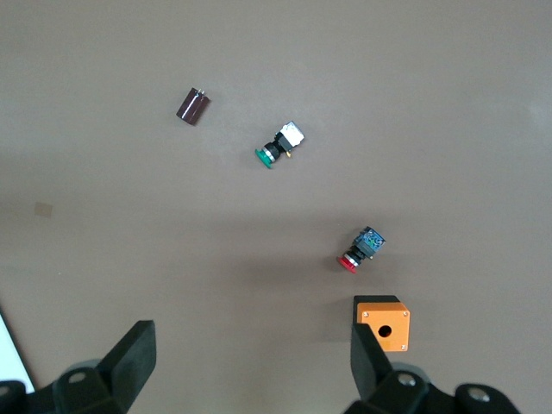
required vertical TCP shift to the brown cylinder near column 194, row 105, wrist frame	17.8 cm up
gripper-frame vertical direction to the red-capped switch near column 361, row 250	down
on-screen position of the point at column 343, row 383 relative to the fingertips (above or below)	below
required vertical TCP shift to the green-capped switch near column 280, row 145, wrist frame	11.6 cm up
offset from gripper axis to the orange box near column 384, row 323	18.5 cm right; 16.8 cm down
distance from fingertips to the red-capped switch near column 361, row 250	41.6 cm
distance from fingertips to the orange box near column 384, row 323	43.2 cm
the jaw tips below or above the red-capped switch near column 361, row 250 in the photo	below
